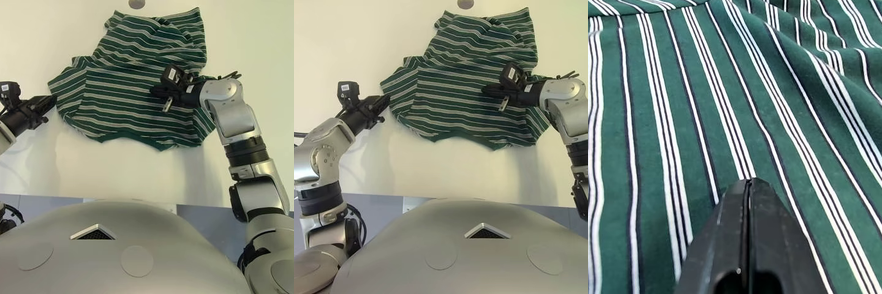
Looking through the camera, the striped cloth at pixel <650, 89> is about 147 millimeters away.
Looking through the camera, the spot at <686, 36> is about 181 millimeters away.
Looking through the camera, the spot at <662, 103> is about 140 millimeters away.
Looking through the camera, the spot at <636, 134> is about 130 millimeters away.
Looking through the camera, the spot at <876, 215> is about 96 millimeters away.
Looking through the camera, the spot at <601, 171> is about 117 millimeters away.
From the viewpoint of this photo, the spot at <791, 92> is 145 millimeters away.
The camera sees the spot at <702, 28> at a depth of 188 millimeters.
